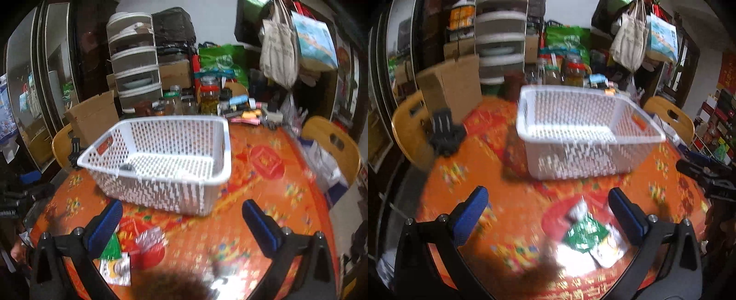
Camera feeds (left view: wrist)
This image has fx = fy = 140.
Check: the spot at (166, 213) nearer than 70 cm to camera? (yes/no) yes
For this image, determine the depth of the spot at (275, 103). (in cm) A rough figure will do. 57 cm from the camera.
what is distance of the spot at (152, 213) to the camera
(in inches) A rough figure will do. Roughly 12 in from the viewpoint.
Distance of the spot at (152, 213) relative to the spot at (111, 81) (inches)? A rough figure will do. About 46 in, straight-line.
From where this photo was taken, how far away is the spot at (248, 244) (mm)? Roughly 210 mm from the viewpoint.
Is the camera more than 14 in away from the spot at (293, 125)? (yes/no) yes
